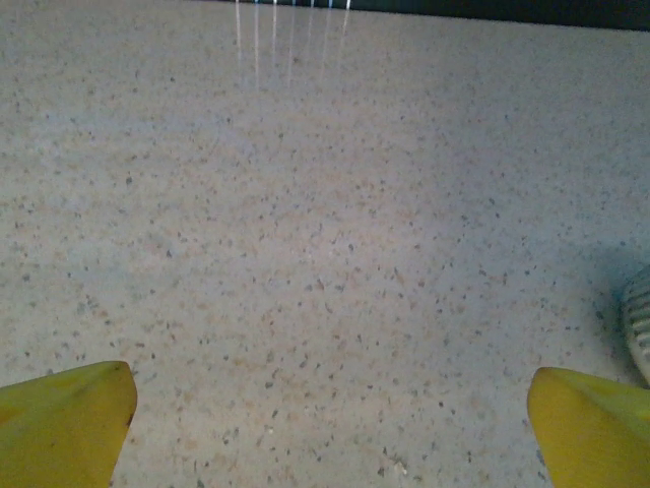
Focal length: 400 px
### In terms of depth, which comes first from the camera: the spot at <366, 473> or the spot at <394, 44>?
The spot at <366, 473>

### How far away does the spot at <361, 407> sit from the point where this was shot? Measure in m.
0.156 m

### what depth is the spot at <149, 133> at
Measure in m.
0.245 m

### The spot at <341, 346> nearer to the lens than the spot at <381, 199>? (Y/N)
Y

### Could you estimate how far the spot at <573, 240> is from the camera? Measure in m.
0.228 m

